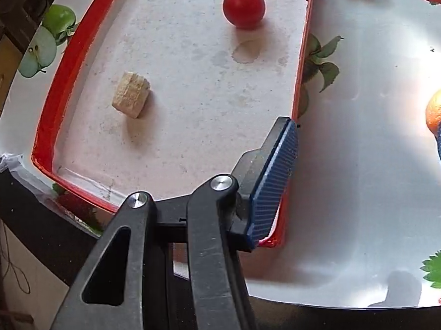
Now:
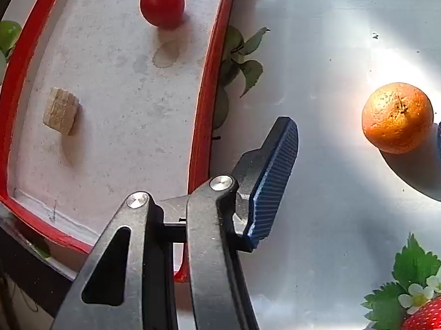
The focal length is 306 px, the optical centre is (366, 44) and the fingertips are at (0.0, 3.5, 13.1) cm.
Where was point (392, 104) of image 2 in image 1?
out of view
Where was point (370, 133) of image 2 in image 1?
[435, 123]
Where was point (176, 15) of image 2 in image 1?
[257, 18]
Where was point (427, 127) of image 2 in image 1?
out of view
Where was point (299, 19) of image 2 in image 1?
[368, 30]
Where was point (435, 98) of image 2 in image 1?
out of view
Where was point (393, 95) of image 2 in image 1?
out of view
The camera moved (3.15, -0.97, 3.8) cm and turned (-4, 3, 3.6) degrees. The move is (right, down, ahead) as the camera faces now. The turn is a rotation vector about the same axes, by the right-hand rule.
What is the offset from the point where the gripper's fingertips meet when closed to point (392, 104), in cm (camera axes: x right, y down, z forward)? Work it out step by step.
In image 1: out of view, so can't triangulate
Estimated depth ≈ 13.7 cm
Right of the camera = (x − centre x) × depth ÷ focal length = (392 − 366) × 13.7 ÷ 306 = 1.2 cm
Down from the camera = (y − centre y) × depth ÷ focal length = (104 − 44) × 13.7 ÷ 306 = 2.7 cm
Offset = (right, down, depth) − fingertips = (1.2, 2.7, 13.7) − (0.0, 3.5, 13.1) = (1.2, -0.8, 0.6) cm
Would the fingertips close on that exact spot? maybe
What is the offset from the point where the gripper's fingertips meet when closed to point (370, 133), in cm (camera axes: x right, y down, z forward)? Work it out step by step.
In image 1: (435, 123)
Lens distortion: small
With the camera's turn undone = (435, 123) rotated by (4, -3, -3.6) degrees = (421, 96)
Shift in x = 421 − 370 = 51 px
Pixels from centre = 421 − 366 = 55 px
Depth = (focal length × move right − pixels from centre × move ahead) ÷ shift = (306 × 3.15 − 55 × 3.8) ÷ 51 = (963.9 − 209) ÷ 51 = 754.9 ÷ 51 = 14.8 cm
Right of the camera ≈ 0.2 cm
Down from the camera ≈ 4.5 cm
Offset = (right, down, depth) − fingertips = (0.2, 4.5, 14.8) − (0.0, 3.5, 13.1) = (0.2, 1.0, 1.7) cm
Would the fingertips close on that exact spot? maybe
